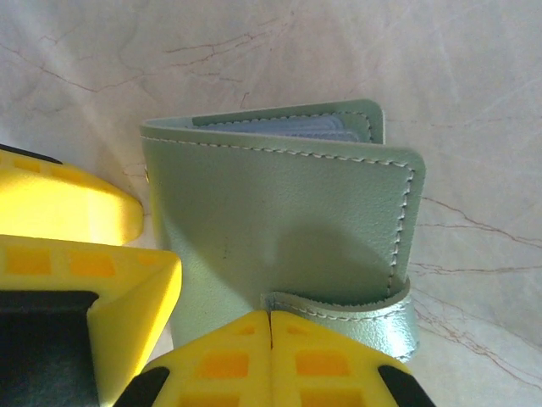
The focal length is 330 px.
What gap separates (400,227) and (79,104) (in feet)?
0.373

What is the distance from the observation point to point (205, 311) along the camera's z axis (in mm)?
103

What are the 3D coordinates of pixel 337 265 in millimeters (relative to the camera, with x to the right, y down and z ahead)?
(16, 14, 77)

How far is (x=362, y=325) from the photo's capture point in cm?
7.5

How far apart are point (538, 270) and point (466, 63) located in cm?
5.0

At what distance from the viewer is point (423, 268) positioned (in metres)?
0.086

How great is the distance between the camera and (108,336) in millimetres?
68

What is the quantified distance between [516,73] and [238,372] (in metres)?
0.082

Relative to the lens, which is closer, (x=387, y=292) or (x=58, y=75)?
(x=387, y=292)

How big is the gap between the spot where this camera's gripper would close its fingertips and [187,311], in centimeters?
3.1

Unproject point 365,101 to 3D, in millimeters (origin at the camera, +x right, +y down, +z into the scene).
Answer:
(24, -25, 80)

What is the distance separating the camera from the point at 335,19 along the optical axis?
78 millimetres

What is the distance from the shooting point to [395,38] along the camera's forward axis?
7.4 centimetres

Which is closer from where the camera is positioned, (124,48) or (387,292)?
(387,292)

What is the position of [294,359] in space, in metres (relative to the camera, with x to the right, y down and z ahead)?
(0.005, 0.031, 0.066)

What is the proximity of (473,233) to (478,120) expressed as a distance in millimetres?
26

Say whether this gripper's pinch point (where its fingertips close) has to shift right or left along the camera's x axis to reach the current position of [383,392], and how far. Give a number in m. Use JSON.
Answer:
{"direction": "right", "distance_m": 0.018}

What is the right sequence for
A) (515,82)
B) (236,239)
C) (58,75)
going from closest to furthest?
(515,82)
(236,239)
(58,75)

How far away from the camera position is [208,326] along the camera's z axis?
4.13 inches

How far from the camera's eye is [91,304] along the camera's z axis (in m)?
0.064

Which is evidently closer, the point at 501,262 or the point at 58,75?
the point at 501,262

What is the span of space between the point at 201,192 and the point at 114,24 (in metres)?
0.062

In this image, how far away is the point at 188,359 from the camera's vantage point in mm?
66

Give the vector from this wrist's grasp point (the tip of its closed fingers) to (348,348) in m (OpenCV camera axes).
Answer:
(0.016, -0.005, -0.024)

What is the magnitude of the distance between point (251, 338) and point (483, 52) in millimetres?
79

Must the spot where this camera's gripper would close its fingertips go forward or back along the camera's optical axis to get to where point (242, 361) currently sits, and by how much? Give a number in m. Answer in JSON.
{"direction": "back", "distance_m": 0.026}

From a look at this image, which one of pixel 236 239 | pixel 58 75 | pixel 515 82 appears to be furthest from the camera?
pixel 58 75
